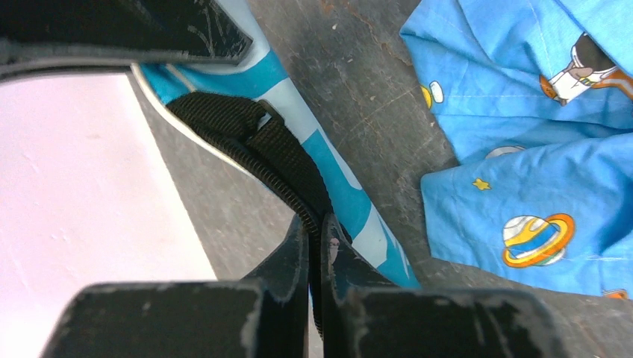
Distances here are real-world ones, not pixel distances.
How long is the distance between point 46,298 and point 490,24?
62.4 centimetres

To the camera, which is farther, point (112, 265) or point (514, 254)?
point (112, 265)

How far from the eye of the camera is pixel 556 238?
0.701 ft

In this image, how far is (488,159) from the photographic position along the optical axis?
0.222 meters

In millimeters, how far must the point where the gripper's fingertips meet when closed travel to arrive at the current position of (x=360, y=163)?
173

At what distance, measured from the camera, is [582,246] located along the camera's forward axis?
20.7 centimetres

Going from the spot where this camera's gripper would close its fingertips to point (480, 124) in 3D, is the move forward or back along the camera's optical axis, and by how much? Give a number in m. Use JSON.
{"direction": "forward", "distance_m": 0.079}

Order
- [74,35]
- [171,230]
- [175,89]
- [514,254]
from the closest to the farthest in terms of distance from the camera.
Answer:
1. [74,35]
2. [175,89]
3. [514,254]
4. [171,230]

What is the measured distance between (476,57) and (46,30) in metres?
0.211

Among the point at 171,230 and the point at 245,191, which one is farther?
the point at 171,230

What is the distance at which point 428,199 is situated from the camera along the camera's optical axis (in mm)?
273

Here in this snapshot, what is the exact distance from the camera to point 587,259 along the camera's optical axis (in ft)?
0.686

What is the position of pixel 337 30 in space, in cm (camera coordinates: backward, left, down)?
(-28.7, -1.4, -13.3)

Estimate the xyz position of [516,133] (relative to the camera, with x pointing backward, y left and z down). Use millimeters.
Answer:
(-216, -132, -32)

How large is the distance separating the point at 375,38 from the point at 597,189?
7.37 inches

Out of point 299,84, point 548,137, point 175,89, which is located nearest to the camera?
point 175,89

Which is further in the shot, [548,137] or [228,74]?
[548,137]

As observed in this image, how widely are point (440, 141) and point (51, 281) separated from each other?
56.5 cm

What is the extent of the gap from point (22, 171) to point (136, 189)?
155 millimetres

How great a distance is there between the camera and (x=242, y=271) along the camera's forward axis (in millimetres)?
524

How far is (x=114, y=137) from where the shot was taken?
0.571m

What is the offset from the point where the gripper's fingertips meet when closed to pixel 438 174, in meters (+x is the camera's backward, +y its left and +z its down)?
(-0.106, -0.094, -0.023)

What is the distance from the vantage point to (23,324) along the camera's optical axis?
44.0 centimetres

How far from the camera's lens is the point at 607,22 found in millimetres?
156

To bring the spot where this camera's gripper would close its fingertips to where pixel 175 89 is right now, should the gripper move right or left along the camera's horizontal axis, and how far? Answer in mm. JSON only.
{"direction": "left", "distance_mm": 53}

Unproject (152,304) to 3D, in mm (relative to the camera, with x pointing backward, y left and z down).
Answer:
(-32, 17, 13)

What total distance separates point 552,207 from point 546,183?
2.4 centimetres
